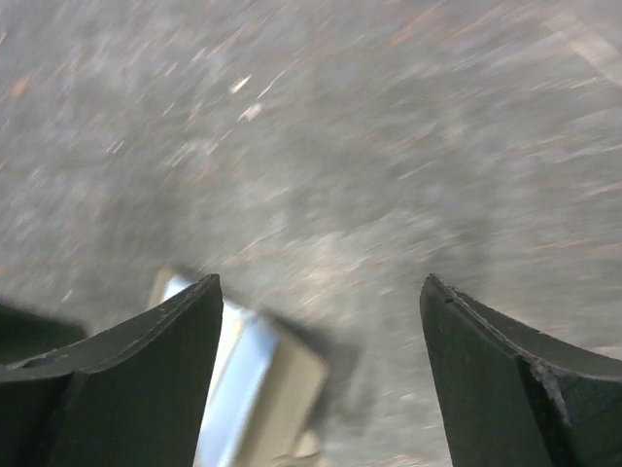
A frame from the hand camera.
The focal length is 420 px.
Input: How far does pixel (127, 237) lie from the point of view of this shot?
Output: ~342mm
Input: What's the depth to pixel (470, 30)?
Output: ~262mm
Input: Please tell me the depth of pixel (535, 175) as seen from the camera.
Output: ~244mm
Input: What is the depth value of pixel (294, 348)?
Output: ~252mm
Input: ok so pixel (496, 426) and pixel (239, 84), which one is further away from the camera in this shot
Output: pixel (239, 84)
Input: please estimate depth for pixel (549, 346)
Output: ~82mm
